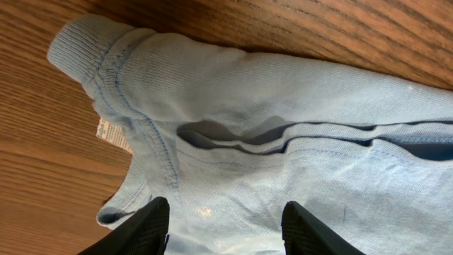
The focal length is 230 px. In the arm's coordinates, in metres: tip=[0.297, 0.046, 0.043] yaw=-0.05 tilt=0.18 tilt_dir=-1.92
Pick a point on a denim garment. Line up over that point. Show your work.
Denim garment: pixel (262, 129)
Spot straight below the gripper: (229, 146)
Gap right in the image ~ 0.018 m
Gap up in the image ~ 0.009 m
Image right, in the arm's axes = (cos(yaw), sin(yaw)) = (cos(-0.05), sin(-0.05)) = (0.999, -0.050)
Image up, in the arm's axes = (-sin(yaw), cos(yaw)) = (0.050, 0.999)
Move = gap right * image right + gap up * image up = 0.018 * (0.999, -0.050) + 0.009 * (0.050, 0.999) = (0.018, 0.008) m
New position = tip + move = (0.297, 0.046) + (0.018, 0.008) = (0.315, 0.054) m
Distance to move = sqrt(0.018**2 + 0.008**2) = 0.01970 m
Lined up to begin with (within 0.02 m)? 0.01970 < 0.02, so yes
